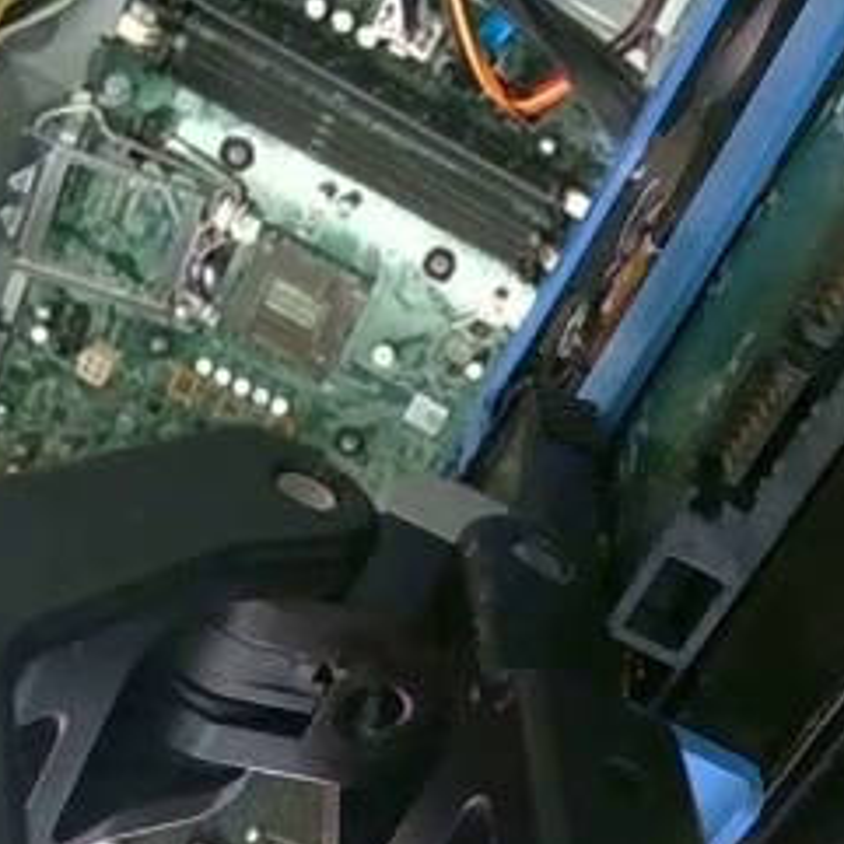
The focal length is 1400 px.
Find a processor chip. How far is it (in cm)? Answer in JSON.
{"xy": [299, 299], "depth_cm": 47.9}
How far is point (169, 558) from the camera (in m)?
0.09
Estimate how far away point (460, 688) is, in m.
0.11
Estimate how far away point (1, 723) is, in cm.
7.5
